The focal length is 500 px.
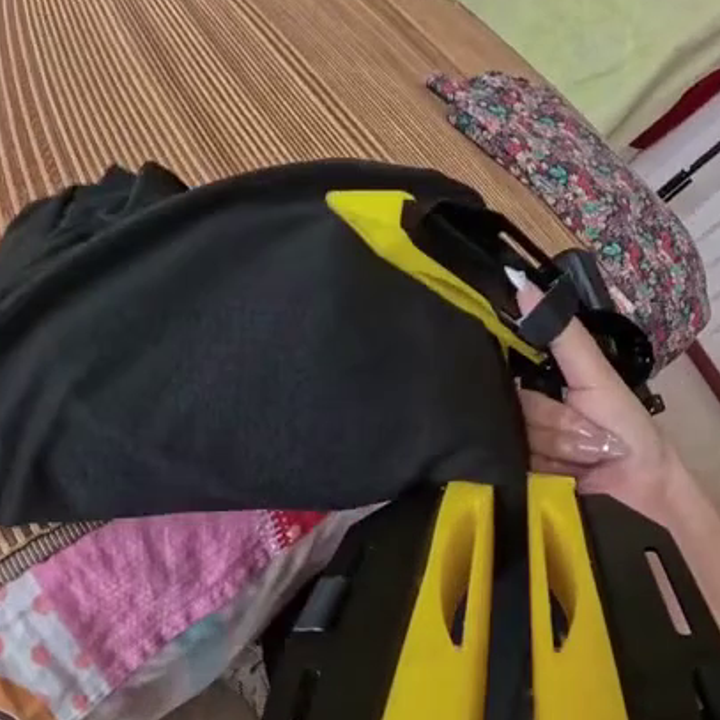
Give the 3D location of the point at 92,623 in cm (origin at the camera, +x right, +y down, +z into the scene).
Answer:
(-13.7, 11.2, 20.8)

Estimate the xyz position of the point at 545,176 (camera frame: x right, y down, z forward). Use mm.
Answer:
(249, -277, 682)

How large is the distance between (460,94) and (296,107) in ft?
1.006

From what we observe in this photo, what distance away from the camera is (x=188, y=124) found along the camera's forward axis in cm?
44.4

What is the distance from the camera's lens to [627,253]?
25.94 inches

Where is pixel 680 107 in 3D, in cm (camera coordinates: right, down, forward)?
(127.3, -120.8, 179.9)

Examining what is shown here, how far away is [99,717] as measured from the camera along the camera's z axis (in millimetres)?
204

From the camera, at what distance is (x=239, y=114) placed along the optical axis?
0.485m

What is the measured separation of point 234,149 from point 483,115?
1.368 feet

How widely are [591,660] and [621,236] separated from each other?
0.740 meters

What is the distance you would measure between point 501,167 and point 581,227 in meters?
0.139

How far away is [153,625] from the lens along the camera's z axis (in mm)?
225

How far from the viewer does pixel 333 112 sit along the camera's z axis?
0.560 metres

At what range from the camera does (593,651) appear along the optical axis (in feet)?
0.204

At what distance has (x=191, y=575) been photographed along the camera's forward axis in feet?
0.783

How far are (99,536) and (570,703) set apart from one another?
233 millimetres

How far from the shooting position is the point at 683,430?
5.969 feet
